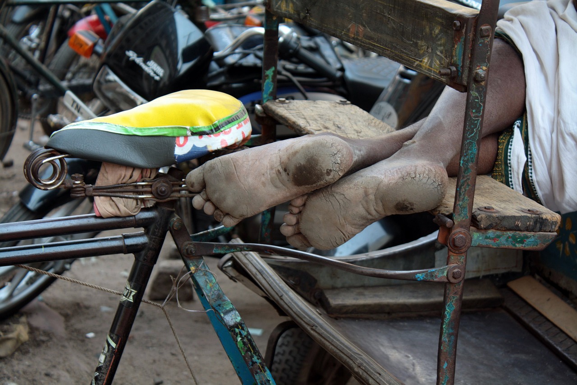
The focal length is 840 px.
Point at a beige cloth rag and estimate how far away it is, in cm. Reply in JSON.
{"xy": [117, 178], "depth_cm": 113.6}
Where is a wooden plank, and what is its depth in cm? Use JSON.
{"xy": [406, 298], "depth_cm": 149.6}
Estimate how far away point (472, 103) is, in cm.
101.6
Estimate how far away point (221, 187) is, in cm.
114.0
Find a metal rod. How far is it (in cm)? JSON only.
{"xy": [325, 261], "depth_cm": 115.1}
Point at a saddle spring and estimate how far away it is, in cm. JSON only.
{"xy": [84, 190], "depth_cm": 111.5}
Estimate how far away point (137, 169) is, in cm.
114.4
